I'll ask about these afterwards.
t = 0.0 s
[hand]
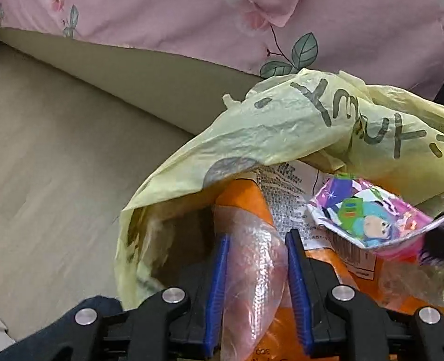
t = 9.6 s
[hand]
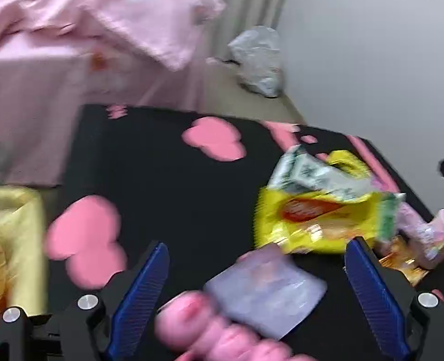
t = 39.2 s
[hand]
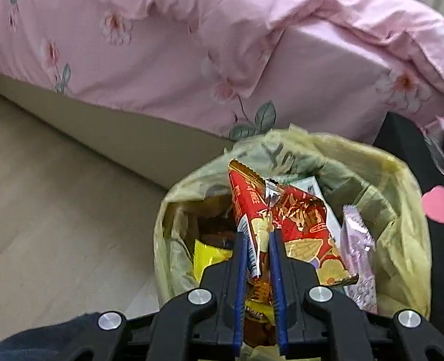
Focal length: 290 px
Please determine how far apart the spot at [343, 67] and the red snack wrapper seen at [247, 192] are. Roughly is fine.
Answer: 0.39 m
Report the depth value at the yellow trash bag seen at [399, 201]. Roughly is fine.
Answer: 0.24 m
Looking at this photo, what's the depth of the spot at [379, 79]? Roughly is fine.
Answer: 0.41 m
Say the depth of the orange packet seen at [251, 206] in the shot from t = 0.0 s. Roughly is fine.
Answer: 0.12 m
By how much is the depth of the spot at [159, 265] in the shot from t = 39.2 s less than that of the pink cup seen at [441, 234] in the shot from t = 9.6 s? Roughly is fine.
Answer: 0.08 m
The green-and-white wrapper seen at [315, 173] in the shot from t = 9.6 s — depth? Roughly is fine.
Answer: 0.29 m
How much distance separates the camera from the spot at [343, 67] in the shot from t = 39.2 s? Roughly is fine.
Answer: 0.43 m
